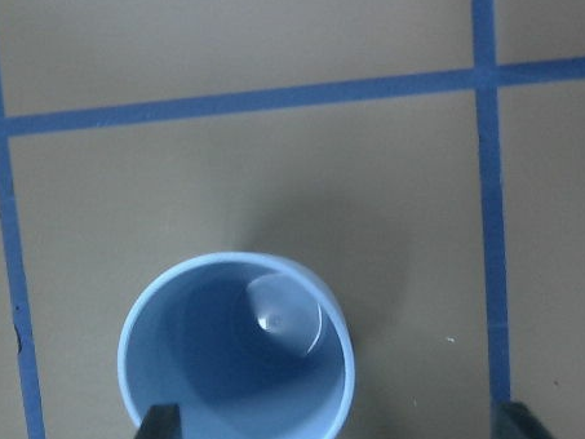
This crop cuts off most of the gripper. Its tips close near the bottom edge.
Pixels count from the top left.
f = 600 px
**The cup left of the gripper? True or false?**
True

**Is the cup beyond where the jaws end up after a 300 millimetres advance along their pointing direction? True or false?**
False

